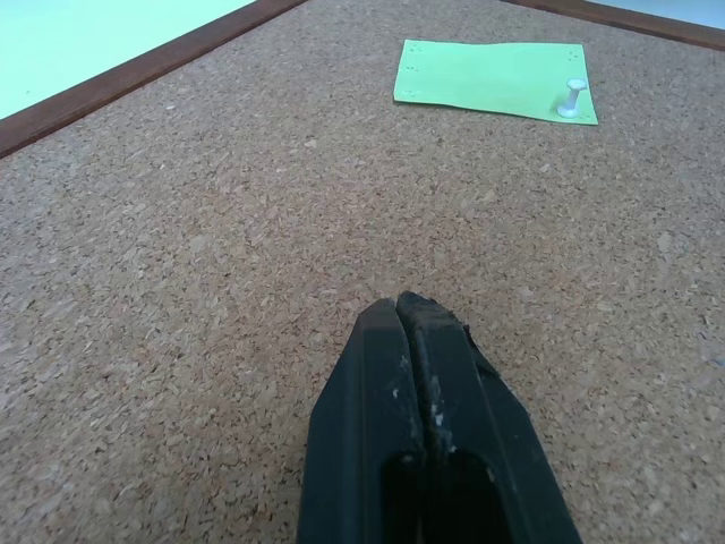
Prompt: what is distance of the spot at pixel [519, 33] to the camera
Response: 20.1 cm

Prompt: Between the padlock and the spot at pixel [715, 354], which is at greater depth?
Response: not visible

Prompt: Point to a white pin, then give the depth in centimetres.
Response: [572, 99], 15.7 cm

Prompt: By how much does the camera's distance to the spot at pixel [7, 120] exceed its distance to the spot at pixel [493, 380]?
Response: 8.1 cm

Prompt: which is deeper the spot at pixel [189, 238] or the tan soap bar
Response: not in view

